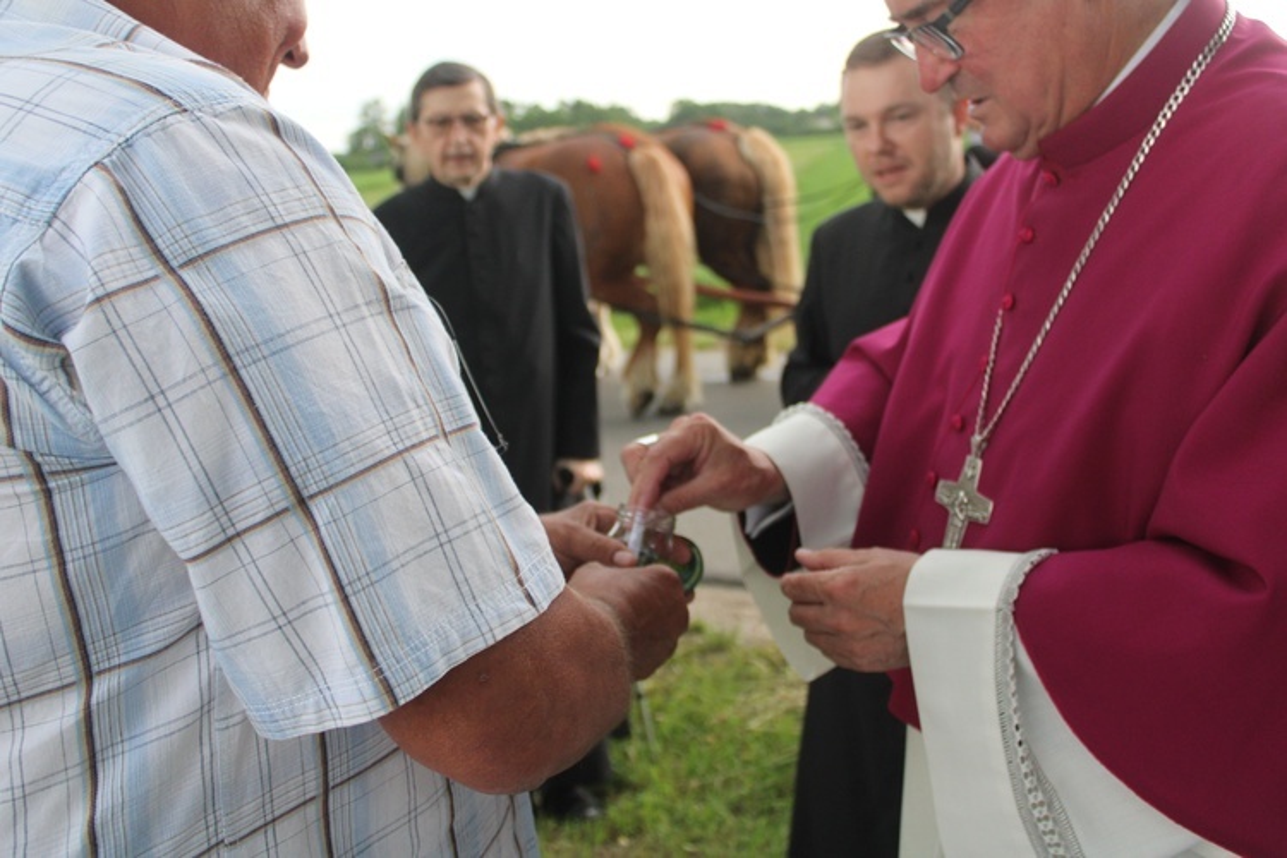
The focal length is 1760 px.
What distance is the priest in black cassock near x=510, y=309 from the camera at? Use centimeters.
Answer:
around 397.6cm
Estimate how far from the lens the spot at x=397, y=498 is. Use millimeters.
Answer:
around 2689mm
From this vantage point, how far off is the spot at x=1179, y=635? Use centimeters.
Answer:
around 286.5cm
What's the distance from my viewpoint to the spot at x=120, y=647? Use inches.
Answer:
around 107.3in
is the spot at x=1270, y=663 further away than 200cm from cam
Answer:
yes
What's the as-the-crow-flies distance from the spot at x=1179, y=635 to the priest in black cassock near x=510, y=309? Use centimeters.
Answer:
around 172.6cm
